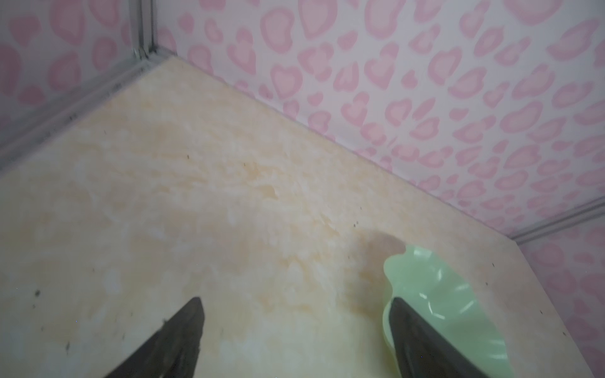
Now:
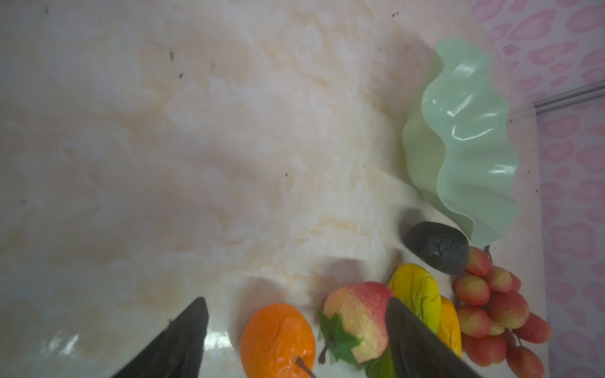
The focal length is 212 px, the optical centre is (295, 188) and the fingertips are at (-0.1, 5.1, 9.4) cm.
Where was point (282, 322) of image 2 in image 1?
out of view
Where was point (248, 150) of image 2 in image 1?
out of view
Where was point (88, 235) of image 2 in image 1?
out of view
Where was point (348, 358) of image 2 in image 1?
out of view
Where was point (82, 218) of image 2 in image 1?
out of view
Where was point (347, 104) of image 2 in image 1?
[328, 319]
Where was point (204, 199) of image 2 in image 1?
out of view
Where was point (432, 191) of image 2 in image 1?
out of view
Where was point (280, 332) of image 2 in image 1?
out of view
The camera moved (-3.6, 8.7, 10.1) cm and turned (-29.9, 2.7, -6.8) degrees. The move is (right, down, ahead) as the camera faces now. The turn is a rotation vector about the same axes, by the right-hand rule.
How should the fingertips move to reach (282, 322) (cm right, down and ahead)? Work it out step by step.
Same point in image 1: out of view, so can't triangulate
Estimated depth ≈ 13.8 cm
Right of the camera ≈ -0.9 cm
Down from the camera ≈ 8.1 cm
Offset = (right, down, depth) - fingertips = (-0.9, 8.1, 13.8) - (-0.1, 5.1, 9.4) = (-0.8, 3.0, 4.4) cm
Between the fingers? no
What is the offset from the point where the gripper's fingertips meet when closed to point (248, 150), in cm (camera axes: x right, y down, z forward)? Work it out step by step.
Same point in image 1: out of view, so can't triangulate
Estimated depth ≈ 16.6 cm
Right of the camera ≈ -3.6 cm
Down from the camera ≈ -2.8 cm
Offset = (right, down, depth) - fingertips = (-3.6, -2.8, 16.6) - (-0.1, 5.1, 9.4) = (-3.5, -7.9, 7.2) cm
Between the fingers? no
